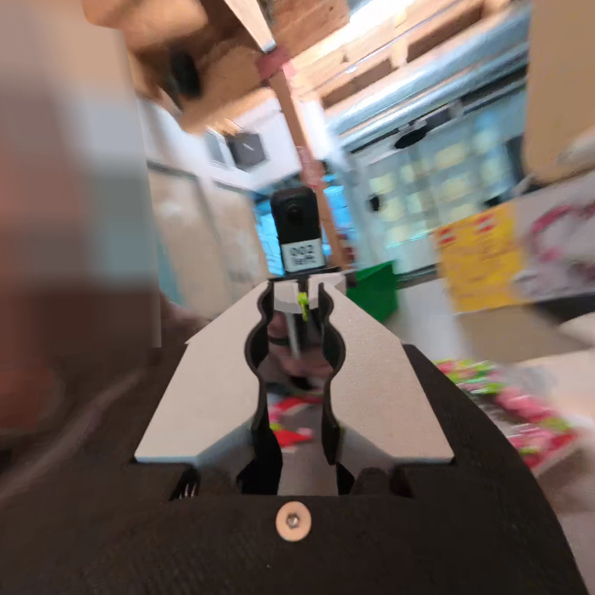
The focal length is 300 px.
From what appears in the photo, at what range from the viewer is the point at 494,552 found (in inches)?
1.77

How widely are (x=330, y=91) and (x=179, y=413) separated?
5872mm

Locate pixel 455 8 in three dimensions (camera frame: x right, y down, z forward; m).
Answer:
(2.037, -3.699, 4.094)

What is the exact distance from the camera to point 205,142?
3984mm

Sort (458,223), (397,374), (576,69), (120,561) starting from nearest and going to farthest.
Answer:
(120,561), (397,374), (576,69), (458,223)

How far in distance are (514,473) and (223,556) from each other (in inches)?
2.24

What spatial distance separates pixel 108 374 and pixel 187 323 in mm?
137

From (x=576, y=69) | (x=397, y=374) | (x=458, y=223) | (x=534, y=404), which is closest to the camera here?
(x=397, y=374)

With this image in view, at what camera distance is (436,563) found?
43 mm

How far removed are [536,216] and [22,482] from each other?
1.943 feet

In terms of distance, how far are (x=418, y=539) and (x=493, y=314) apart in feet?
1.528

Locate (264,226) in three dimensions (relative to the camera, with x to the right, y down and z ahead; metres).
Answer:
(-0.541, -1.149, 5.041)

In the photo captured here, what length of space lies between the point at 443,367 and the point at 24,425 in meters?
0.374

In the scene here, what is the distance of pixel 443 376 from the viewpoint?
0.270 feet

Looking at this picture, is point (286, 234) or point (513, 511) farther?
point (286, 234)

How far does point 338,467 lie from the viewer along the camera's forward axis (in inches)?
8.57

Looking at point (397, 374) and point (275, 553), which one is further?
point (397, 374)

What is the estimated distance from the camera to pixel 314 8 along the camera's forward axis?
9.560 feet

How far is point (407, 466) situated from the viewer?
0.061m

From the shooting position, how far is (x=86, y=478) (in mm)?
59

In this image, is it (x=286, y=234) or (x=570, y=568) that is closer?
(x=570, y=568)

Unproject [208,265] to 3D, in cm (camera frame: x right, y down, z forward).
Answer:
(-101.3, -34.9, 344.3)

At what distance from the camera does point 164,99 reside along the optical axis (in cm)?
329.7
